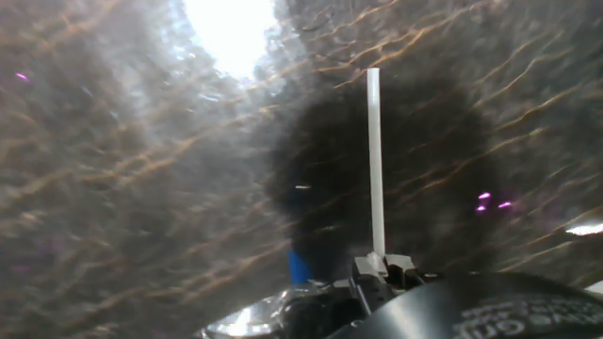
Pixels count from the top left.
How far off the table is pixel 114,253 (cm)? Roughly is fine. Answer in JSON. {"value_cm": 0}
